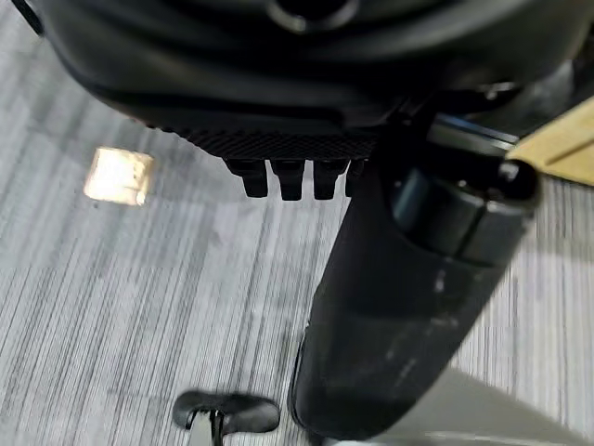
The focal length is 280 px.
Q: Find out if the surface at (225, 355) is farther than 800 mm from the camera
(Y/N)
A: N.
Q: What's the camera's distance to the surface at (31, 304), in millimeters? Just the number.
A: 565
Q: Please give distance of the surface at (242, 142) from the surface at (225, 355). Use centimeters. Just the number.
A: 59.2
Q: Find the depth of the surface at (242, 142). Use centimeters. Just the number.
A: 7.6
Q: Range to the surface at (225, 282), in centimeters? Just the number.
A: 61.0
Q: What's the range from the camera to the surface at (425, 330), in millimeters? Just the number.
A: 62
